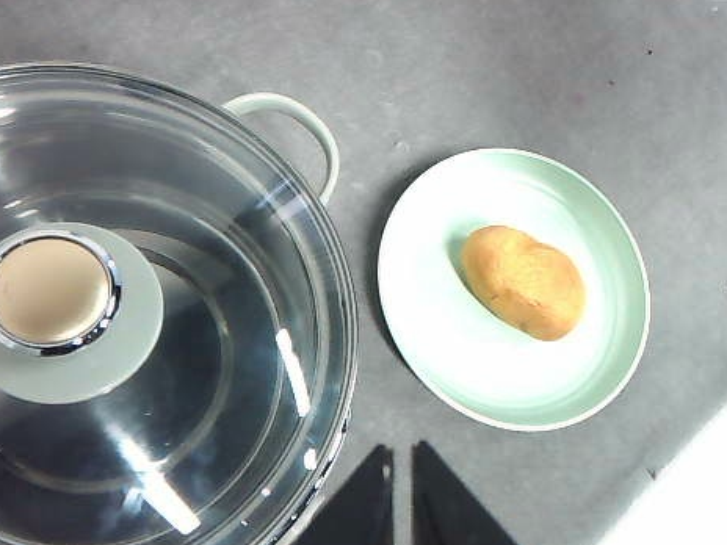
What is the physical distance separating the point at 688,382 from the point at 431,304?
20.9cm

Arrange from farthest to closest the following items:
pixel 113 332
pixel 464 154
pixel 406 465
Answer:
pixel 464 154 > pixel 113 332 > pixel 406 465

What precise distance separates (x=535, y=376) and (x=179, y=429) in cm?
24.3

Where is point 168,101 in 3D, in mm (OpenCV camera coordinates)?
(-91, -80, 344)

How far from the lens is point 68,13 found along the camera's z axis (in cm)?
50.9

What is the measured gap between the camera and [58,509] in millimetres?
373

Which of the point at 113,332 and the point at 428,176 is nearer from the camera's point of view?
the point at 113,332

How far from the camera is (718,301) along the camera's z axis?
1.811 ft

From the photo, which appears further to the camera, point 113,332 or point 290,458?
point 290,458

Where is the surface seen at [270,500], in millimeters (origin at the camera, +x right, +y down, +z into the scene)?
(-41, 100, 312)

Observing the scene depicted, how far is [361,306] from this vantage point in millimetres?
489

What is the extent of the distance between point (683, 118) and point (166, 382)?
47.1 centimetres

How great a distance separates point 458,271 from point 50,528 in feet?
0.97

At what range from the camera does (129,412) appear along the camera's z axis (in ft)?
1.33

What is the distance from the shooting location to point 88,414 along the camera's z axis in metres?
0.40

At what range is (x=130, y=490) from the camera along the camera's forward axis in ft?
1.27

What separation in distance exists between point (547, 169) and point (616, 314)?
0.392 ft

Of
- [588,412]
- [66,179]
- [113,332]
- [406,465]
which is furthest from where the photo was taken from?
[588,412]

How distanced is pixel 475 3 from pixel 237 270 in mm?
320

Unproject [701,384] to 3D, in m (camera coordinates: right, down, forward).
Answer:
(0.257, 0.085, 0.526)

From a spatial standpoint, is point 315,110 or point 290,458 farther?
point 315,110

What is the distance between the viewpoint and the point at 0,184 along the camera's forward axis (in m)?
0.37

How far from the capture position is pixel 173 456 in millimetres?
402
